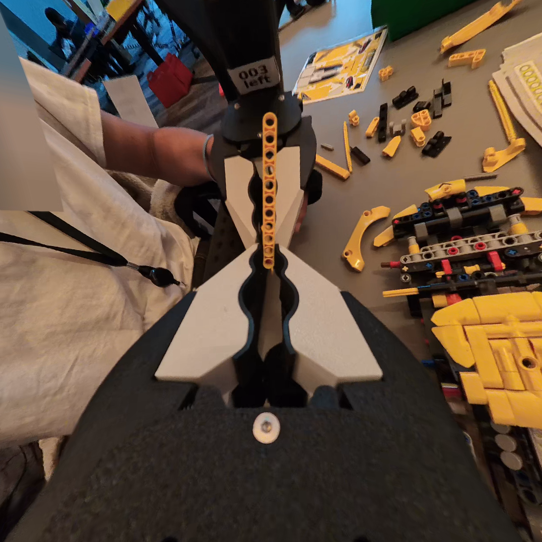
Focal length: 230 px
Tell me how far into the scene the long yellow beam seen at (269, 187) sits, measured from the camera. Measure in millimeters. The depth is 133 mm.
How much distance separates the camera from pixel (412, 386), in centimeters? Maybe 6.1 cm.
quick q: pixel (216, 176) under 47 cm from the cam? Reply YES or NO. YES
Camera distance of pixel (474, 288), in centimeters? Estimated at 15.2 cm.
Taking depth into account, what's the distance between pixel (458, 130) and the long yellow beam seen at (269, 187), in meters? 0.235 m
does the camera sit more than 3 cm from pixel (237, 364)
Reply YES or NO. YES
